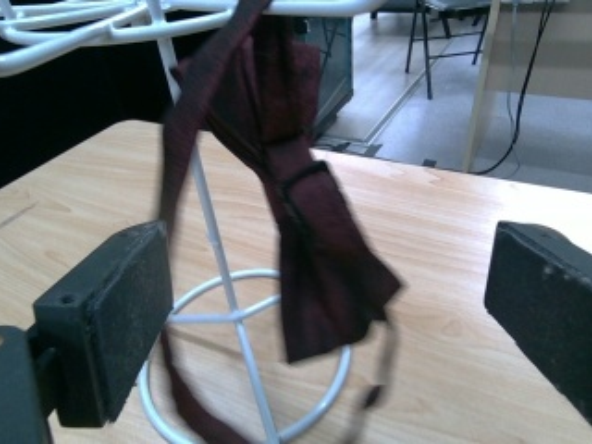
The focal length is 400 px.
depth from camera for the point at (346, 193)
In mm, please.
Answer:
380
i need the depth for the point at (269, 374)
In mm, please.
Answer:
246
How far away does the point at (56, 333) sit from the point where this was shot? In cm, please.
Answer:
6.3
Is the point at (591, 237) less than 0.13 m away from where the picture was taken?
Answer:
No.
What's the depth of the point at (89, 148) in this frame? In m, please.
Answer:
0.525
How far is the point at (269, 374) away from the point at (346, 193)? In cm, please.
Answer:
19.1
